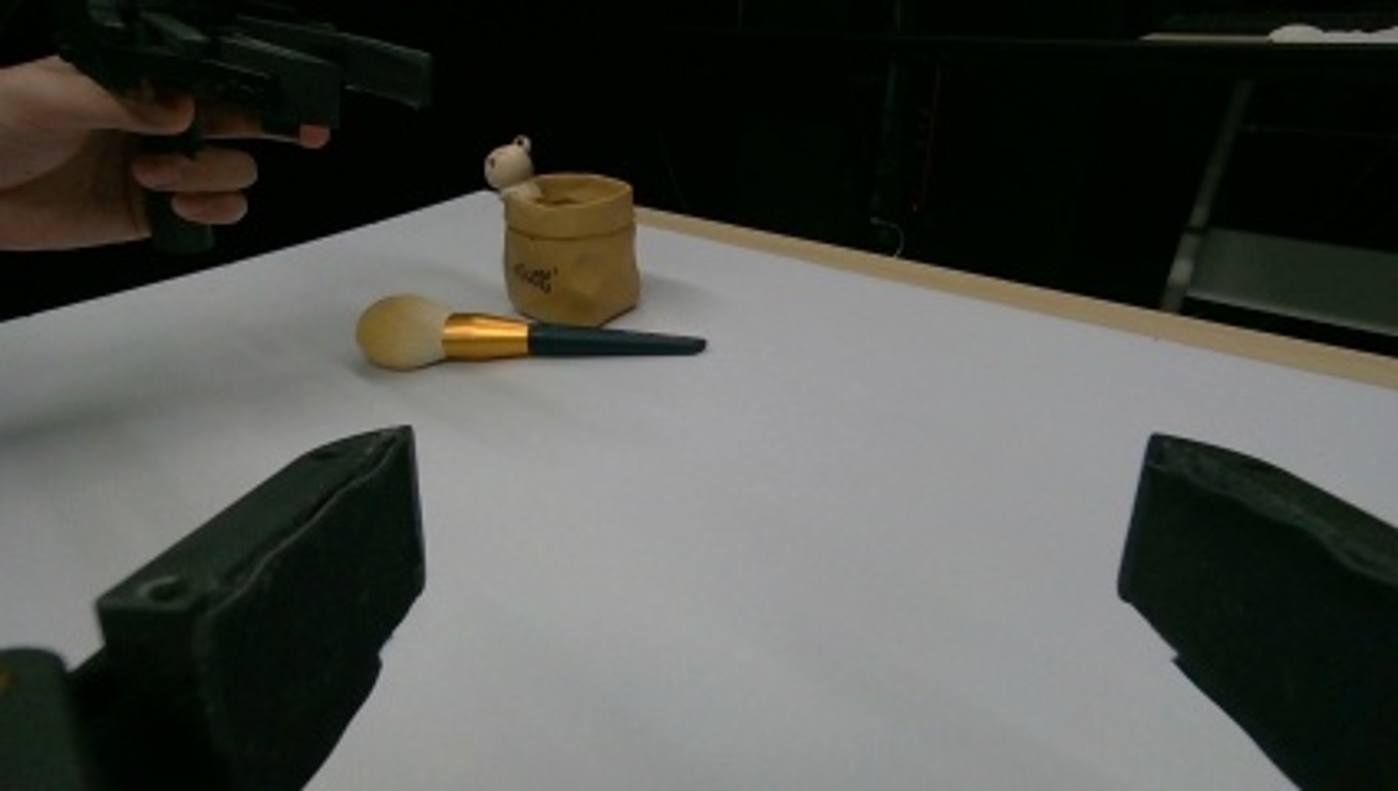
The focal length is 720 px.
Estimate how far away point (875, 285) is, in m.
0.475
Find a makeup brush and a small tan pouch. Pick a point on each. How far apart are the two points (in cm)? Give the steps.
Makeup brush: at (413, 334), depth ≈ 38.7 cm
Small tan pouch: at (568, 225), depth ≈ 40.1 cm
Offset in the image plane ≈ 10.2 cm
Depth offset = 40.1 - 38.7 = 1.4 cm
Straight-line distance = √(offset in the image plane² + depth offset²) = √(10.2² + 1.4²) = 10.3 cm
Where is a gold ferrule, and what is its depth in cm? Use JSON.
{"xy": [483, 337], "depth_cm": 39.7}
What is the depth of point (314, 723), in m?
0.067
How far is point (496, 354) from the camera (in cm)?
40.1
